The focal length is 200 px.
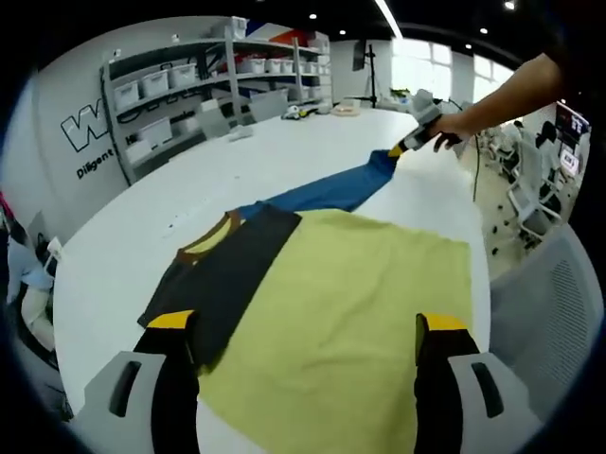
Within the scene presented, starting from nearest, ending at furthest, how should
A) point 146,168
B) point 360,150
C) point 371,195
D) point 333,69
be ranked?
point 371,195, point 360,150, point 146,168, point 333,69

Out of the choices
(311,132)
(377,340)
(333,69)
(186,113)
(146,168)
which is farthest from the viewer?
(333,69)

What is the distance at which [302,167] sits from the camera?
0.53 meters

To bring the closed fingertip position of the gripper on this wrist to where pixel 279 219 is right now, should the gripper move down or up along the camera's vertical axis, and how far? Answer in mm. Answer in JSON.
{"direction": "up", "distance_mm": 62}

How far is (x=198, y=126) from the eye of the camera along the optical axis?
6.013ft

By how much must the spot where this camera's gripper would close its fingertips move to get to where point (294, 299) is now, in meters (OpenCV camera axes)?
(-0.012, 0.037, 0.108)

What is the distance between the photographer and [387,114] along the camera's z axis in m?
1.30

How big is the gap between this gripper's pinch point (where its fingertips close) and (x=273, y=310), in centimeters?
11.4

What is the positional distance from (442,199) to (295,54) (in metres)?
3.75

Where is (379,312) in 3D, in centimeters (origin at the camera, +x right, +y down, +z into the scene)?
(8.3, 10.0, 20.8)

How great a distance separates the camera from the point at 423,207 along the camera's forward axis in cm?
35.7

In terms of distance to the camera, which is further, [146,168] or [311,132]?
[146,168]

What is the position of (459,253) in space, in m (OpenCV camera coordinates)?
(0.248, 0.044, 0.256)

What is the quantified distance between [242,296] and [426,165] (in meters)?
0.60

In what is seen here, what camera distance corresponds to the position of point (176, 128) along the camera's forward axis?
6.113 ft

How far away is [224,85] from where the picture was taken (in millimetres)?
2304

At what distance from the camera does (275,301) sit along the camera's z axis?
229 mm

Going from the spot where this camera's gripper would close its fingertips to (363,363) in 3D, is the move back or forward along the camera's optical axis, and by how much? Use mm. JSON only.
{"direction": "forward", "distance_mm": 39}

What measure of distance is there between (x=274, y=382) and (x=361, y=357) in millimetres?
92

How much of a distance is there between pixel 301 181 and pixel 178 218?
0.986 feet

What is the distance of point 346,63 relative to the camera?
3760 mm

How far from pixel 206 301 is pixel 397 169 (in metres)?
0.53

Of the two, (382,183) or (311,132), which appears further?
(311,132)

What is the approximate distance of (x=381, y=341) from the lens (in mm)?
180

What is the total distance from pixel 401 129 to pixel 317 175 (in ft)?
2.48

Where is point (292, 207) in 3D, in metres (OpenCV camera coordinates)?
(-0.028, -0.036, 0.377)

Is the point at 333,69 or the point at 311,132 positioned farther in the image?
the point at 333,69
